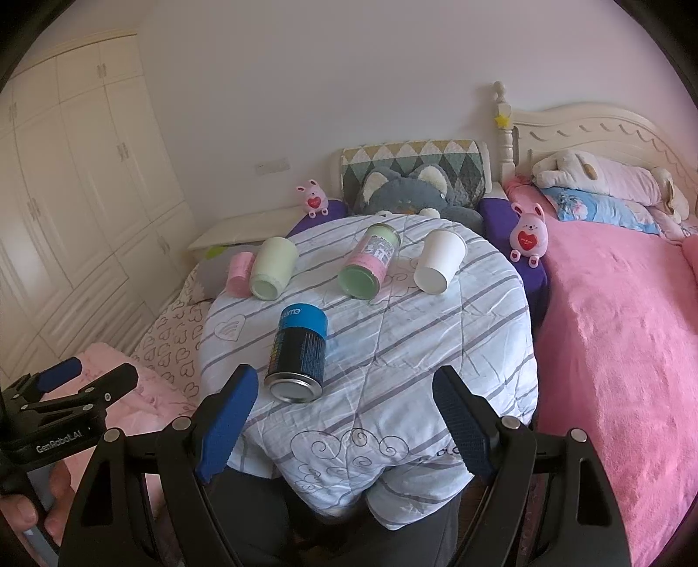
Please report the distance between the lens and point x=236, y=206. 180.0 centimetres
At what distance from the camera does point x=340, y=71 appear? 100.3 centimetres
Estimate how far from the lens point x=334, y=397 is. 29.1 centimetres
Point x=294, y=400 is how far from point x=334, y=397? 4.6 centimetres
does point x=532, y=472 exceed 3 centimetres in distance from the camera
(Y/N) Y
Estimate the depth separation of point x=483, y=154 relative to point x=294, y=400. 66.9 centimetres
